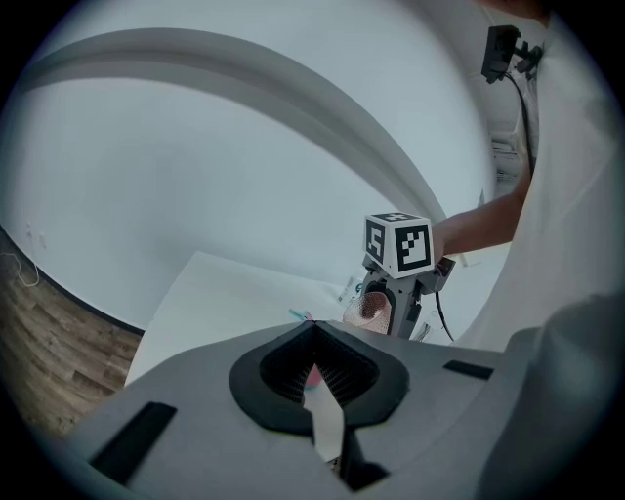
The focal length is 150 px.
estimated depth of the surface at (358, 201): 27.9 in.
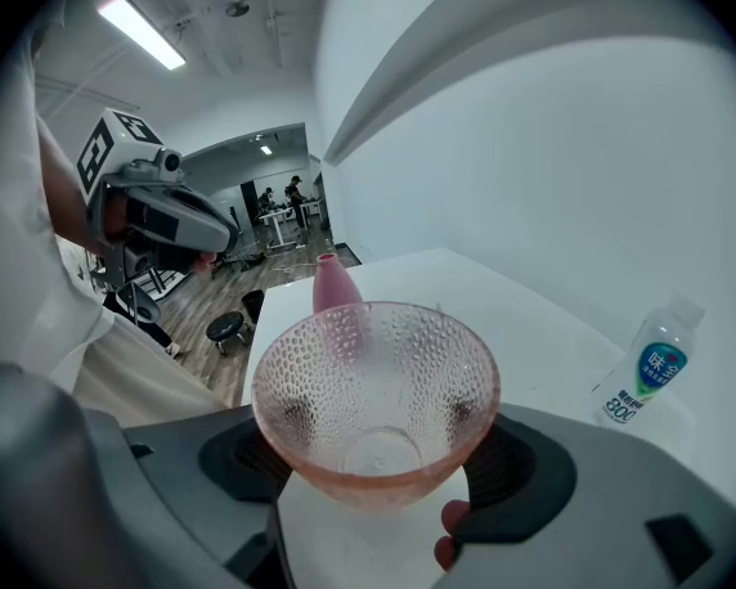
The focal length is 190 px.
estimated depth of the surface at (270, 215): 152.8 in.
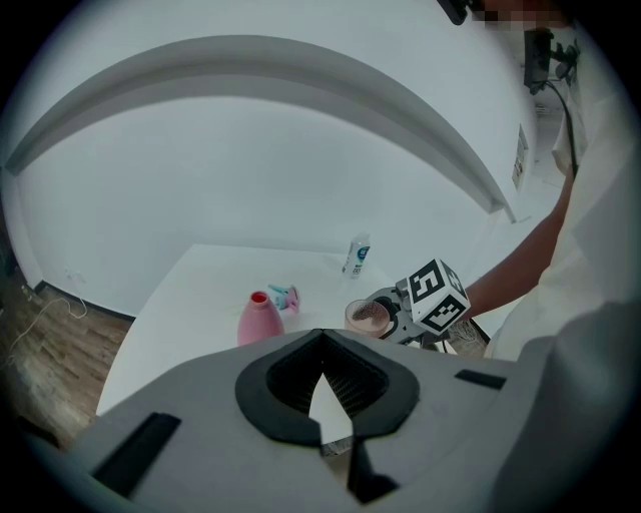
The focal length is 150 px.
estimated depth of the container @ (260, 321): 7.6 in.
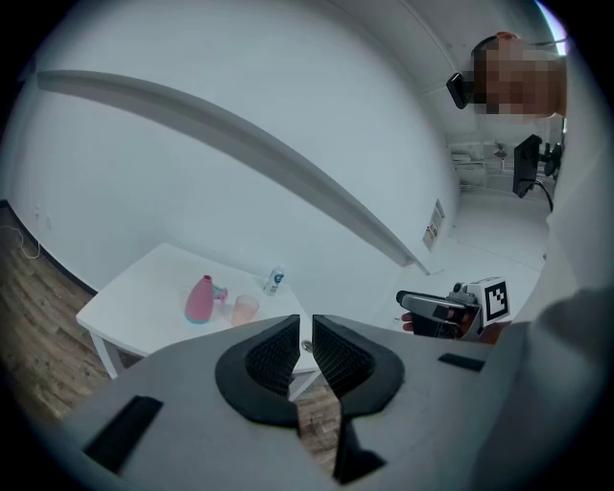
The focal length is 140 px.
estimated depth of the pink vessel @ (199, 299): 13.6 in.
